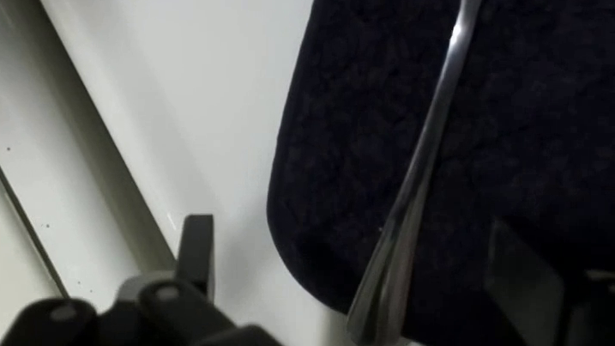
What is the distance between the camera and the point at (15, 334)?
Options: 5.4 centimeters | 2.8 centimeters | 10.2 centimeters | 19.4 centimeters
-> 10.2 centimeters
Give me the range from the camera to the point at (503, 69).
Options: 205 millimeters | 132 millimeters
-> 205 millimeters
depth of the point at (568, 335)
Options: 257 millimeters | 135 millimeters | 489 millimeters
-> 135 millimeters
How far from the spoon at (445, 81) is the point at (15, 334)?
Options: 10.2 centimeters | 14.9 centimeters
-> 14.9 centimeters
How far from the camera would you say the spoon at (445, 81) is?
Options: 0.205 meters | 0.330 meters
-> 0.205 meters
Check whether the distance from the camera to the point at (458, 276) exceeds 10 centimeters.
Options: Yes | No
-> Yes
